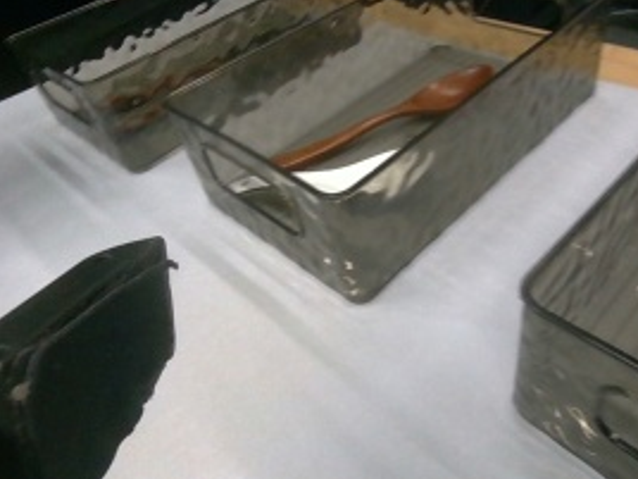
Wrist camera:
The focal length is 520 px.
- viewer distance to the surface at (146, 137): 15.3 inches
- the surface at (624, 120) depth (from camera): 13.0 inches
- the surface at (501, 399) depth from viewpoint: 8.6 inches
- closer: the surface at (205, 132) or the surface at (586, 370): the surface at (586, 370)
